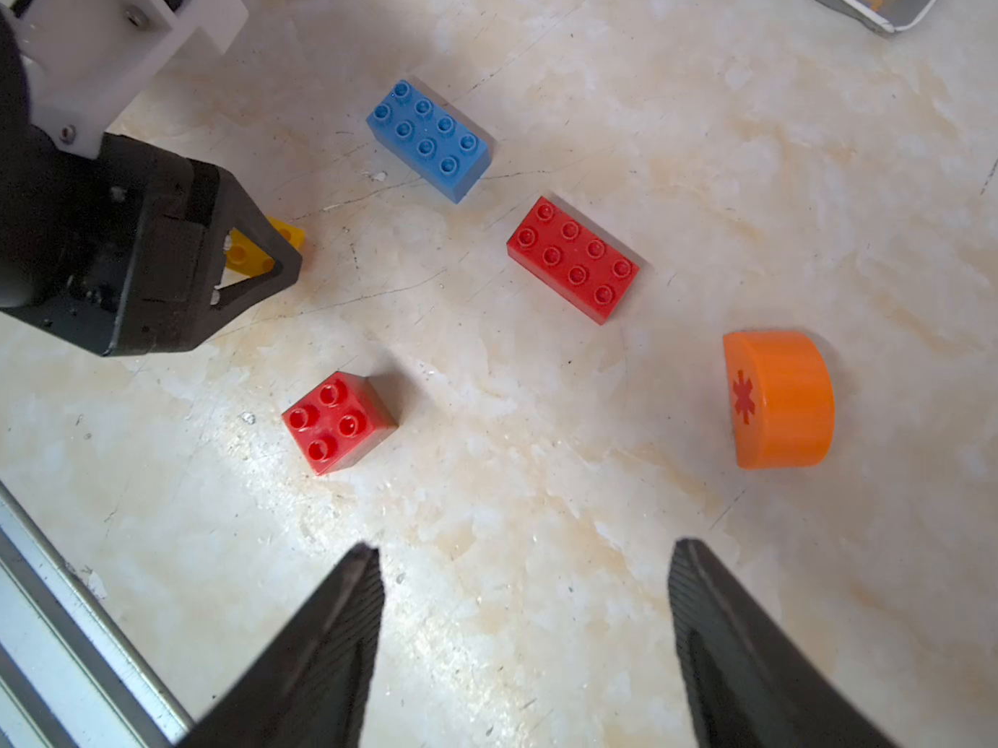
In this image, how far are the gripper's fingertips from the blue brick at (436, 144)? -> around 22.5 cm
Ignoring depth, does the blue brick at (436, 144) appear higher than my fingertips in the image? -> yes
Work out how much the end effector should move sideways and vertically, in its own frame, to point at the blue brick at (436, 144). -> left 4.9 cm, up 4.3 cm
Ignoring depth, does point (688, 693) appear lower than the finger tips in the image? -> yes
